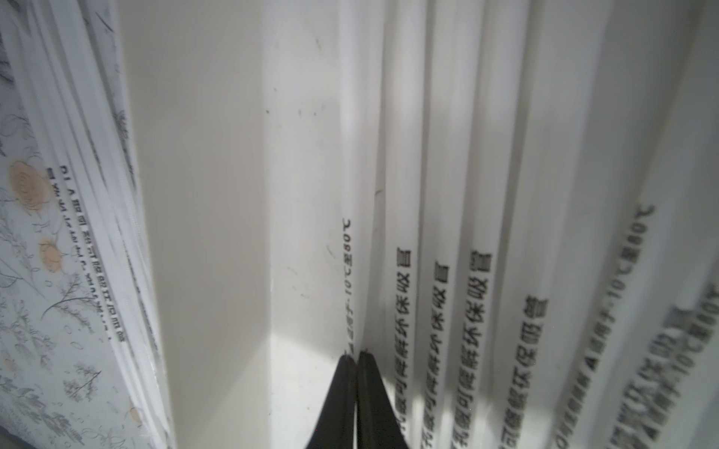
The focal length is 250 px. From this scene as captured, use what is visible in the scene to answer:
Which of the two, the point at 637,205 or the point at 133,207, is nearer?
the point at 637,205

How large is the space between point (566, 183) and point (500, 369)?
0.056 metres

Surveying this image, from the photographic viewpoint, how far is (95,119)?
113 mm

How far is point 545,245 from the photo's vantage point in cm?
6.8

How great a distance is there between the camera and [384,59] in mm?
74

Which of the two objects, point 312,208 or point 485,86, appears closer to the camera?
point 485,86

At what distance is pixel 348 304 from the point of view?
93 mm

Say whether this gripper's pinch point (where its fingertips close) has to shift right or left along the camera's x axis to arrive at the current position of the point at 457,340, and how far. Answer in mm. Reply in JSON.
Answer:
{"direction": "right", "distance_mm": 33}

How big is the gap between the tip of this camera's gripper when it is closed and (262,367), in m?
0.045

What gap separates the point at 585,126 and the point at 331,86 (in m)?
0.071

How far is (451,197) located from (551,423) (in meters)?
0.077

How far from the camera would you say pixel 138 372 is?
0.142 meters

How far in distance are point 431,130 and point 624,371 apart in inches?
3.26

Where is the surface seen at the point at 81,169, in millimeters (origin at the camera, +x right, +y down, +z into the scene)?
(-132, -25, 121)

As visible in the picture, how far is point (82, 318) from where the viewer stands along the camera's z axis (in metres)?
0.157

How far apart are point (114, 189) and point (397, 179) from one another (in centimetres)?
13.3

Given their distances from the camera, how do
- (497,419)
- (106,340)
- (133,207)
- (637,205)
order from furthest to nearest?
(106,340), (133,207), (497,419), (637,205)

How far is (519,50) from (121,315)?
0.201 meters

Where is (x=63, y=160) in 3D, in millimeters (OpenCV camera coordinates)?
(-143, -29, 123)

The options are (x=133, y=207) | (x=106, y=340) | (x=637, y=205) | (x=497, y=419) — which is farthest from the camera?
(x=106, y=340)

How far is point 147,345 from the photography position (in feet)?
0.439

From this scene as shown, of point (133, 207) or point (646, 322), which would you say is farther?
point (133, 207)

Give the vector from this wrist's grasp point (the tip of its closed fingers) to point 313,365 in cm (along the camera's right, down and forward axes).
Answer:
(-1.9, 0.6, 1.4)

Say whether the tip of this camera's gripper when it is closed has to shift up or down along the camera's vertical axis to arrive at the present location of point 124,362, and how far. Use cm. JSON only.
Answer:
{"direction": "down", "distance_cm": 2.3}

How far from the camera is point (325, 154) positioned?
0.285ft

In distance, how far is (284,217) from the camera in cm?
9.7

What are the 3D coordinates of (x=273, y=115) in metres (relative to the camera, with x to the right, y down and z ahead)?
(-0.029, -0.036, 0.090)
